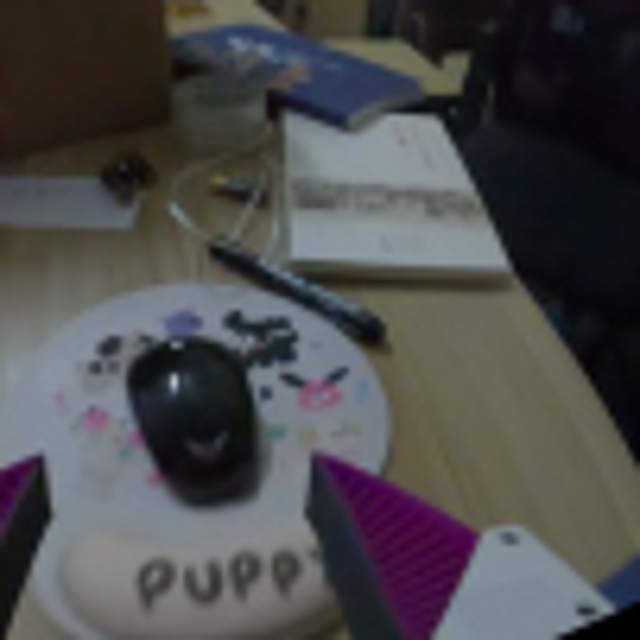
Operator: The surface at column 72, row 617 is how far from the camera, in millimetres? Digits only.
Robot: 220
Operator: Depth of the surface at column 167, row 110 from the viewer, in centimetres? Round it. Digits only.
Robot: 55
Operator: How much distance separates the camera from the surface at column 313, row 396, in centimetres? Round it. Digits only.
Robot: 33
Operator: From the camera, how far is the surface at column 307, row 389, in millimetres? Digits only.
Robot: 336
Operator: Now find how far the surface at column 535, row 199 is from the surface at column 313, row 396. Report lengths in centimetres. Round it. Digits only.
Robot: 95
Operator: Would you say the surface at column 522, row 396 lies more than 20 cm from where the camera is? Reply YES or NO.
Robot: YES
